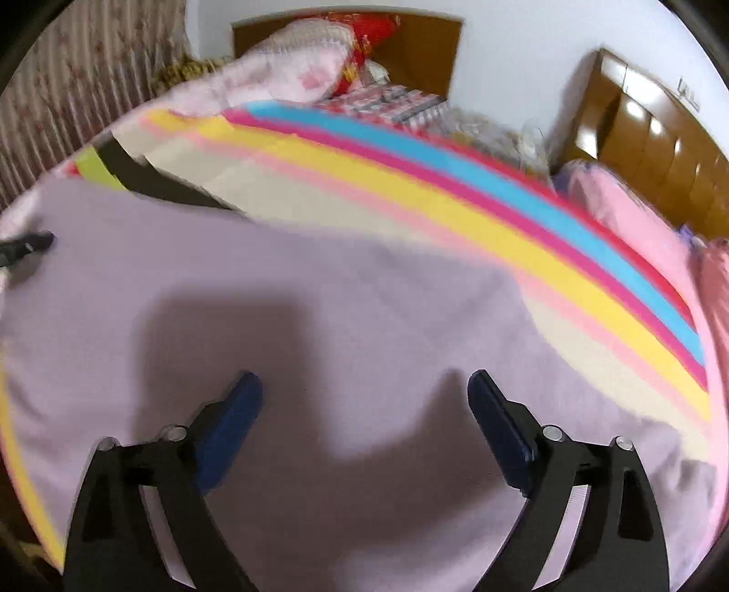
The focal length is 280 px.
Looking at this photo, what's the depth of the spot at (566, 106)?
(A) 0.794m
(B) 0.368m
(A) 0.794m
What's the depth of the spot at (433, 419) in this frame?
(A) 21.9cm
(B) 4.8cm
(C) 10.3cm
(C) 10.3cm
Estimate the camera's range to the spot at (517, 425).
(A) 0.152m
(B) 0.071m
(B) 0.071m
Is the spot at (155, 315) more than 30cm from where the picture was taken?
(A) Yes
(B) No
(B) No
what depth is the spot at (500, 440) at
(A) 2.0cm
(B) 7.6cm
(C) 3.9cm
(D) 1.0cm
(B) 7.6cm
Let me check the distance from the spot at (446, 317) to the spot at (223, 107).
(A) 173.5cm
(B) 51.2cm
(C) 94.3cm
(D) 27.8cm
(C) 94.3cm
